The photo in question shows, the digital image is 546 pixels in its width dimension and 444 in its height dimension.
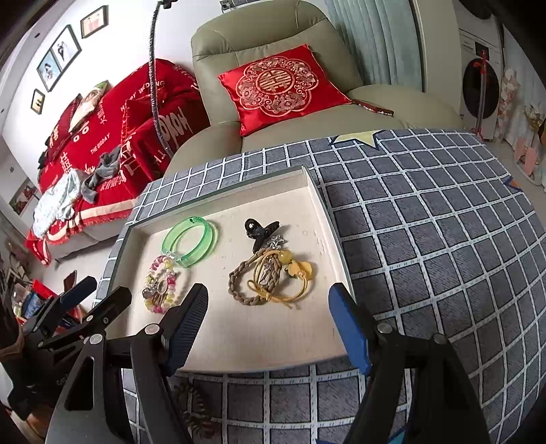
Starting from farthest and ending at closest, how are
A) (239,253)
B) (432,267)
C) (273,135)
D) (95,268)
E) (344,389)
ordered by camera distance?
(95,268) > (273,135) > (239,253) > (432,267) > (344,389)

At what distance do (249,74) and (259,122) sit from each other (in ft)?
0.80

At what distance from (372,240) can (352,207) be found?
50 mm

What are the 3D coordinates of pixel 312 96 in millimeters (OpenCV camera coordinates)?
(157, -478, 611)

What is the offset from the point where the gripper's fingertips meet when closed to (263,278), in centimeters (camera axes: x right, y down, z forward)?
(-0.5, 0.6, 6.3)

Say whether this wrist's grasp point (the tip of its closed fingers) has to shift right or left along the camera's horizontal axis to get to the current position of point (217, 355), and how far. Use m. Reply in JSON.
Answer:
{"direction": "left", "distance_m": 0.048}

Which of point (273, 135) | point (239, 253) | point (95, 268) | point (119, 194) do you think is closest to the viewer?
point (239, 253)

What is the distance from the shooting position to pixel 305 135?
1.748 ft

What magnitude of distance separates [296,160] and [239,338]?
0.26 metres

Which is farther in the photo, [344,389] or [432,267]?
[432,267]

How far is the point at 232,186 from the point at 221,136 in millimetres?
497

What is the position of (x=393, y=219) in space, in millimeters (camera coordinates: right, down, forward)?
(138, -15, 200)

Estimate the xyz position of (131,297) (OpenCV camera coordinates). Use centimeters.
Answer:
(-11.9, 5.6, 14.9)

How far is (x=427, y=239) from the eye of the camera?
0.566ft

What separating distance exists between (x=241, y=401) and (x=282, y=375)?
45 millimetres

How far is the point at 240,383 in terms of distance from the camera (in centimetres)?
14.9

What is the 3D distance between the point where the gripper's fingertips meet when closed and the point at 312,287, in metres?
0.07

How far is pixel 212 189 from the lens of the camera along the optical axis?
13.13 inches

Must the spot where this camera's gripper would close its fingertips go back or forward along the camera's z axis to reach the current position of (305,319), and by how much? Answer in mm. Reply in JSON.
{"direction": "forward", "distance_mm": 39}

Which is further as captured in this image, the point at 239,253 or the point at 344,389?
the point at 239,253

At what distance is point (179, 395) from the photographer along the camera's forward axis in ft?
0.47

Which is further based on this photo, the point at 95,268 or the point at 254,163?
the point at 95,268

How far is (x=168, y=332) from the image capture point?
0.238 feet

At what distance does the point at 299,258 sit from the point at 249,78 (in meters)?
0.77

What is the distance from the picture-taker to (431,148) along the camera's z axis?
0.24m

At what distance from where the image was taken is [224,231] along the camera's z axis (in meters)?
0.26

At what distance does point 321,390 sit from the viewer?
5.07 inches
